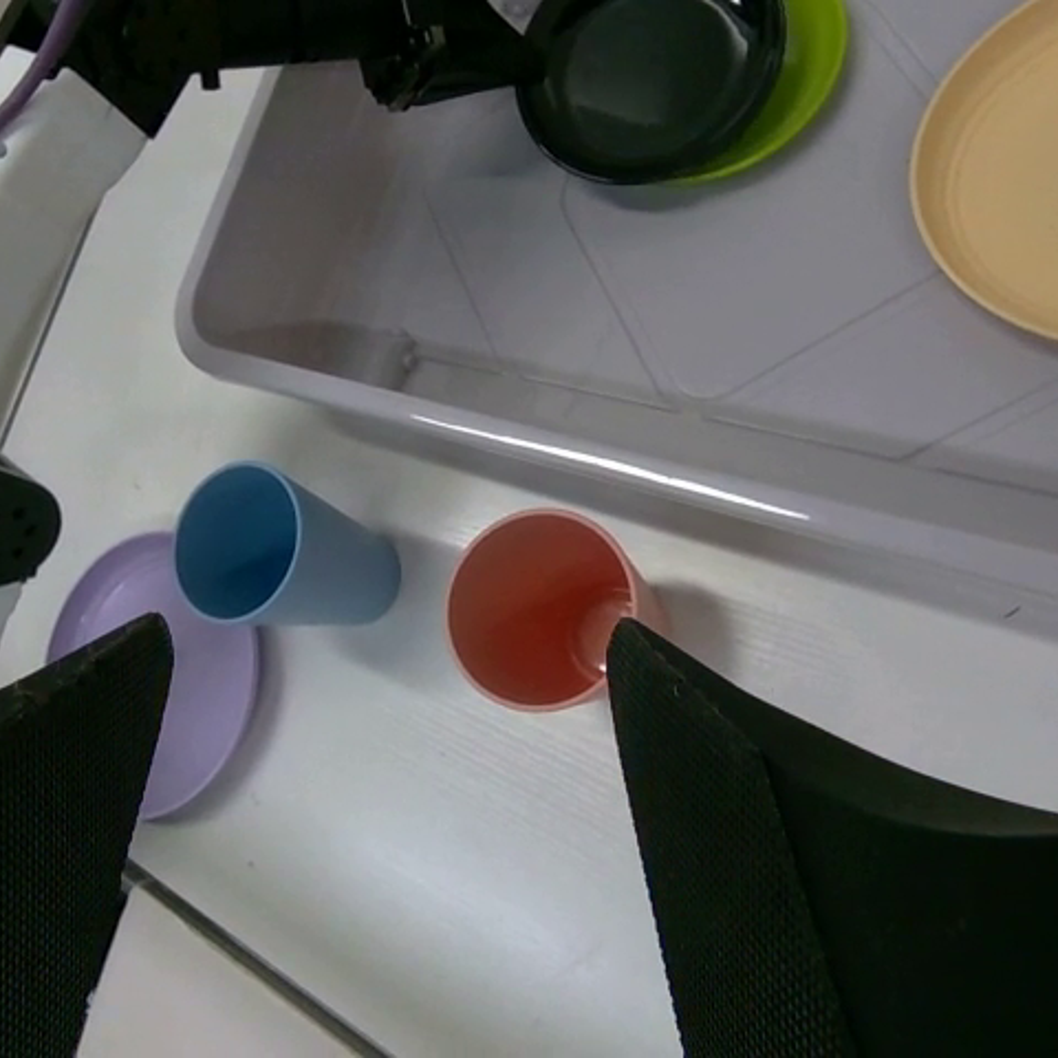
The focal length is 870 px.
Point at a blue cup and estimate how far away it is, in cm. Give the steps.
Position in the image: (265, 552)
Edge pixels: (177, 541), (393, 547)
Size in pixels = √((393 - 177)² + (547 - 541)²) = 216 px
Actual size ≈ 13.2 cm
Distance from the camera = focal length · actual size / size in pixels = 870 · 13.2 / 216 = 53.2 cm
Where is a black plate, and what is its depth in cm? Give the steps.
Position in the image: (653, 87)
Edge pixels: (516, 91), (770, 91)
Size in pixels = 770 - 516 = 254 px
Actual size ≈ 14.4 cm
Distance from the camera = focal length · actual size / size in pixels = 870 · 14.4 / 254 = 49.3 cm
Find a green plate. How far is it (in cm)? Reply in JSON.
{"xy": [814, 54], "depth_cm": 47.6}
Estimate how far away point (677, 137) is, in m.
0.486
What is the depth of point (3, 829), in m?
0.090
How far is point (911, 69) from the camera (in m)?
0.461
